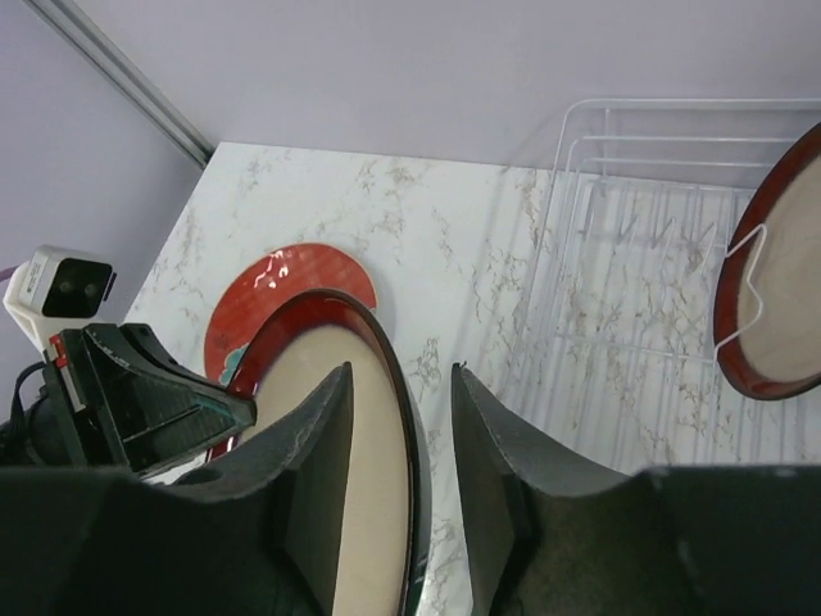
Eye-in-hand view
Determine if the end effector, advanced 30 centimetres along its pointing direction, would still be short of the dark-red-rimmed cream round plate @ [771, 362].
no

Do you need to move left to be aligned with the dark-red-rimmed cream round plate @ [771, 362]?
no

